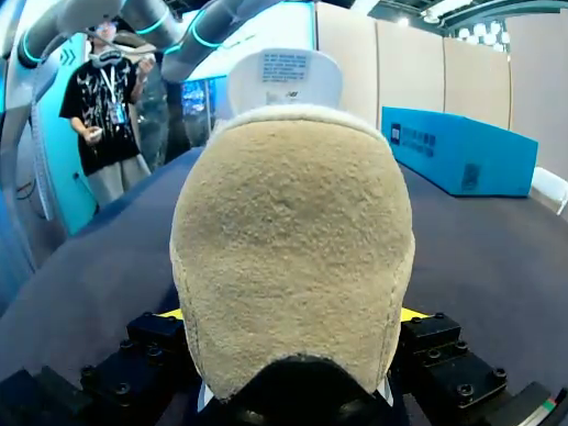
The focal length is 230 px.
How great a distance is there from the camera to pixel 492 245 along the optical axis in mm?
192

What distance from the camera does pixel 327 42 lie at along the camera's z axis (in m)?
1.512

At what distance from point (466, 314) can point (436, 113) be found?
1.237 feet

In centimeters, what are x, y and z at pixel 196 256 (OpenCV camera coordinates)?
(-2.3, 1.1, 5.6)

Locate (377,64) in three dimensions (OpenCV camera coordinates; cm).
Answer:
(86.4, -142.4, 173.5)

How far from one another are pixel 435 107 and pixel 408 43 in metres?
0.740

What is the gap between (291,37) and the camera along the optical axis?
140.0 centimetres

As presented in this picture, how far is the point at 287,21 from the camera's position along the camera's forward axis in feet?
4.353

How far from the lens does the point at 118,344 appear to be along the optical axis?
116 mm

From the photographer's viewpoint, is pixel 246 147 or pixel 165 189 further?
pixel 165 189

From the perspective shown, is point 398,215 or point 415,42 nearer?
point 398,215

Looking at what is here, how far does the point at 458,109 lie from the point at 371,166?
271.2cm

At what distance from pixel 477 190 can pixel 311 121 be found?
439mm

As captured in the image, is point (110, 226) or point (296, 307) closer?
point (296, 307)

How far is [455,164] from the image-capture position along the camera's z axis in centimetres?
31.0

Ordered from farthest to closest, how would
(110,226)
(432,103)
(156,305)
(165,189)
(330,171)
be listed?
(432,103) → (165,189) → (110,226) → (156,305) → (330,171)

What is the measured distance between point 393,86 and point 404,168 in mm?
1924

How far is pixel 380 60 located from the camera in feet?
5.628

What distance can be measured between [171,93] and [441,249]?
2.397m

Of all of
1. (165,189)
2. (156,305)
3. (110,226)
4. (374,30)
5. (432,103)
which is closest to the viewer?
(156,305)

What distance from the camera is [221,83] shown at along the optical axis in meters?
1.788

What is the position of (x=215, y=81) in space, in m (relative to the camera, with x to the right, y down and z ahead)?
(-0.625, -1.184, 1.785)

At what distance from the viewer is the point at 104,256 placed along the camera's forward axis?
21.4cm
